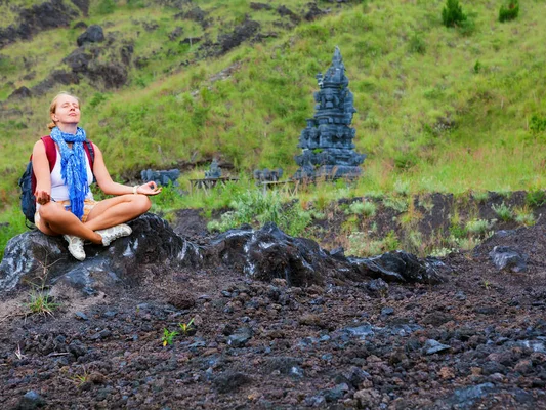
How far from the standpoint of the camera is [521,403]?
2.47 m

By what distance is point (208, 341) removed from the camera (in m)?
3.69

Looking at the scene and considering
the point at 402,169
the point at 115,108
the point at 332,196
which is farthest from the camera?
the point at 115,108

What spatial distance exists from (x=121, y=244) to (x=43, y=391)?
6.39ft

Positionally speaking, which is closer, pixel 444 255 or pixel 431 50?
pixel 444 255

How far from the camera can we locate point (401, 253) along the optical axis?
579cm

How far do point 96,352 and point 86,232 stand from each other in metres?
1.25

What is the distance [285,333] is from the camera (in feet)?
12.3

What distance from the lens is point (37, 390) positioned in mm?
3126

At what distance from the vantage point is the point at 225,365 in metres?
3.22

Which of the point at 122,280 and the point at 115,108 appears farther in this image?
the point at 115,108

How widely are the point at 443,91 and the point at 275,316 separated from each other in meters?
19.9

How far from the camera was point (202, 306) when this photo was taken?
438 cm

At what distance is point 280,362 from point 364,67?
910 inches

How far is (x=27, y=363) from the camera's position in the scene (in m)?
3.58

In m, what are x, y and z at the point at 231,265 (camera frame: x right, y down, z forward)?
(-0.36, 0.52, 5.34)

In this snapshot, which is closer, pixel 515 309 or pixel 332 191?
pixel 515 309

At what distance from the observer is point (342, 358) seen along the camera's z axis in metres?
3.20

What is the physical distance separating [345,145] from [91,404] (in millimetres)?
14599

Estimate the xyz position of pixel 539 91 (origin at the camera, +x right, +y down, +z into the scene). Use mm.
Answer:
(8879, -3774, 20869)

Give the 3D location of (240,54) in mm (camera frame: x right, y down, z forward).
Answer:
(-1377, -6306, 26332)

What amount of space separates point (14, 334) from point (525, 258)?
530 cm

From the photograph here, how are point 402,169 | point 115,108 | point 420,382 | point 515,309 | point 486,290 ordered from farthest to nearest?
point 115,108 → point 402,169 → point 486,290 → point 515,309 → point 420,382
